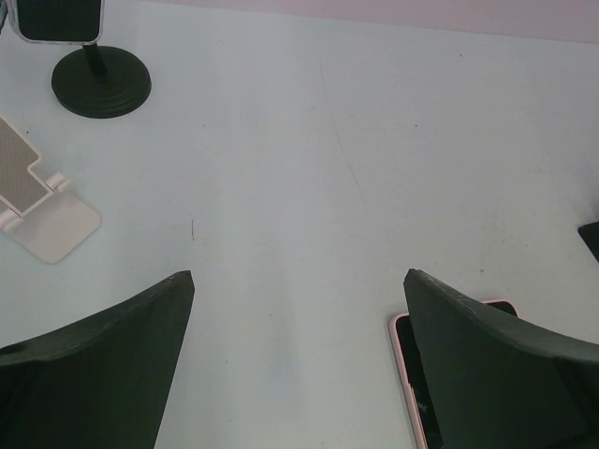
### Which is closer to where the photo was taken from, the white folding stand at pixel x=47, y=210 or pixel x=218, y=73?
the white folding stand at pixel x=47, y=210

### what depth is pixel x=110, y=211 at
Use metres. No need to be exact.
about 0.39 m

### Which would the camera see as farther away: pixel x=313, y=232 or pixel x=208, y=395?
pixel x=313, y=232

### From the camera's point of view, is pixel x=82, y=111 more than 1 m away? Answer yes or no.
no

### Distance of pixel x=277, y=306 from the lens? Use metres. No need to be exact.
about 0.37 m

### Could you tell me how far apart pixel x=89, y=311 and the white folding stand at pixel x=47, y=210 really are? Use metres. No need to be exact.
about 0.12 m

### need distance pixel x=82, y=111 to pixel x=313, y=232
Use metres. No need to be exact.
about 0.31 m

